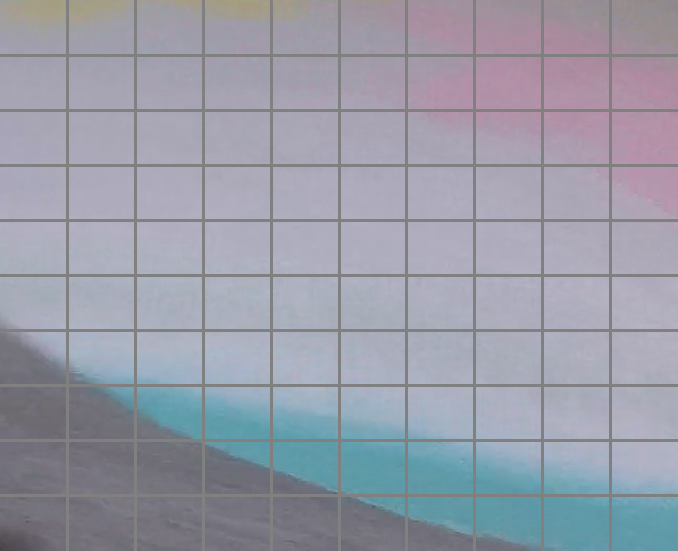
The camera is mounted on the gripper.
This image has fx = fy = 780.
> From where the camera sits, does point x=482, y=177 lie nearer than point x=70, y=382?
no
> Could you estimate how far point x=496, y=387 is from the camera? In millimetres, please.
286 mm
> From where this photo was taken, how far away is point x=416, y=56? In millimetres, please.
492 mm
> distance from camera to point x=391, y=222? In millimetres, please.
354 mm
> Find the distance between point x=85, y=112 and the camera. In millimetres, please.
410 mm
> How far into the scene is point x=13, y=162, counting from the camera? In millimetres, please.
369 mm
